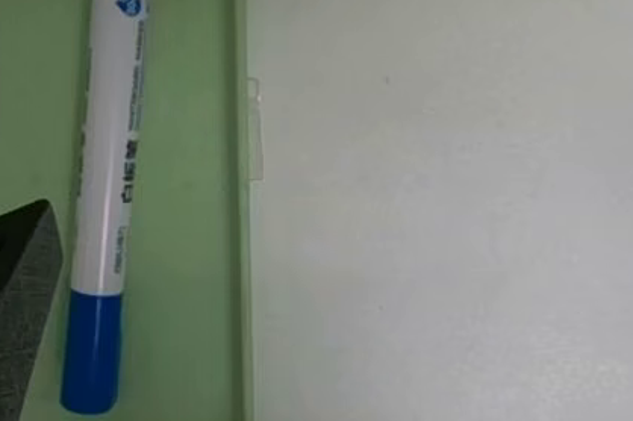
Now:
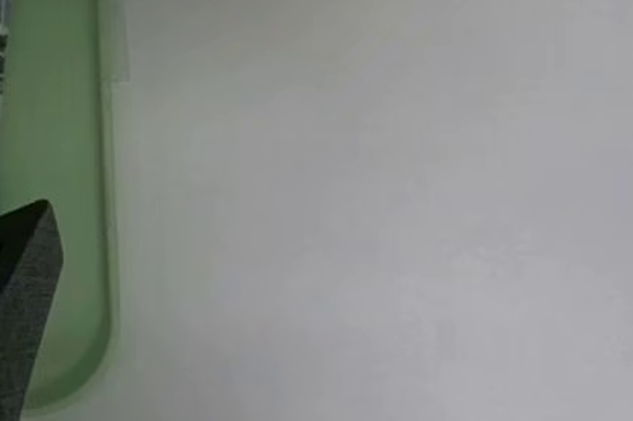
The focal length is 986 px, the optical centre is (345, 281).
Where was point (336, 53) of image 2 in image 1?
[481, 154]
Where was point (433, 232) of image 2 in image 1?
[575, 335]
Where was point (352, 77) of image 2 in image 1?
[496, 179]
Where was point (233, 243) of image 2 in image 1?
[368, 348]
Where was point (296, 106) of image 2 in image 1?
[437, 209]
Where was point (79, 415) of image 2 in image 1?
out of view
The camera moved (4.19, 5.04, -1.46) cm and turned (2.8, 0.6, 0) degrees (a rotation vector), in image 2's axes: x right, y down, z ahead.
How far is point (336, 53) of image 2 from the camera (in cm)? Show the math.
Match in image 1: (481, 154)
Lens distortion: small
With the camera's turn undone = (481, 154) rotated by (-2.8, -0.6, 0) degrees = (470, 203)
Disparity in y = 203 - 53 = 150 px
Pixels from centre = 203 - 281 = -78 px
Depth = (focal length × move down - pixels from centre × move ahead) / disparity = (986 × 5.04 - (-78) × (-1.46)) / 150 = (4969.44 - 113.88) / 150 = 4855.56 / 150 = 32.4 cm
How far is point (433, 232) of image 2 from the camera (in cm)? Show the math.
Match in image 1: (575, 335)
Lens distortion: small
With the camera's turn undone = (575, 335) rotated by (-2.8, -0.6, 0) degrees = (565, 383)
Disparity in y = 383 - 232 = 151 px
Pixels from centre = 383 - 281 = 102 px
Depth = (focal length × move down - pixels from centre × move ahead) / disparity = (986 × 5.04 - 102 × (-1.46)) / 151 = (4969.44 - (-148.92)) / 151 = 5118.36 / 151 = 33.9 cm
